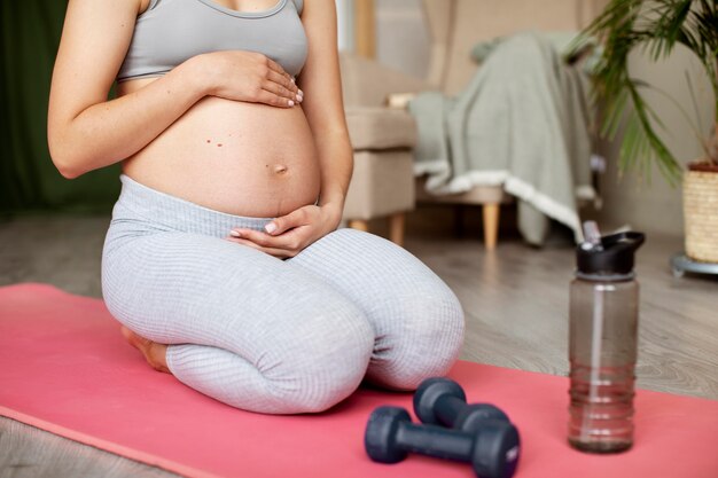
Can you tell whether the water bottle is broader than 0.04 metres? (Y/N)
Y
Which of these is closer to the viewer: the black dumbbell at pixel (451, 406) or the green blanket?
black dumbbell
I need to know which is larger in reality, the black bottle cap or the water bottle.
water bottle
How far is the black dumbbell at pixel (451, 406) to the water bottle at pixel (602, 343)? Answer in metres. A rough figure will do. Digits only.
0.2
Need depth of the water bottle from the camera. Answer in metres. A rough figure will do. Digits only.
1.6
